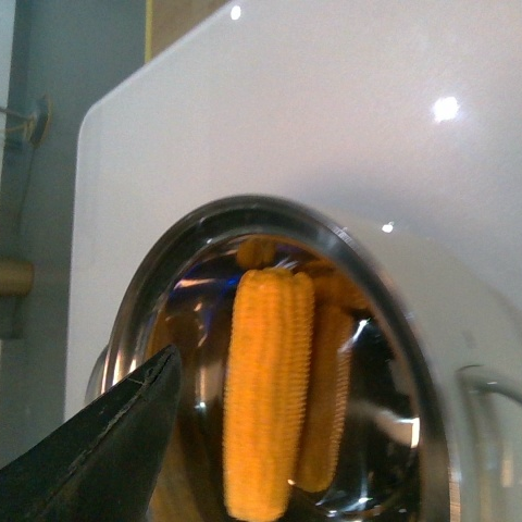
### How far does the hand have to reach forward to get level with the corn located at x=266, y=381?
~11.7 centimetres.

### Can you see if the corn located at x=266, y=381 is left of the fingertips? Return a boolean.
True

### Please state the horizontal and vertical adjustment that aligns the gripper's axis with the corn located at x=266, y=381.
4.3 centimetres to the left; 12.3 centimetres down.

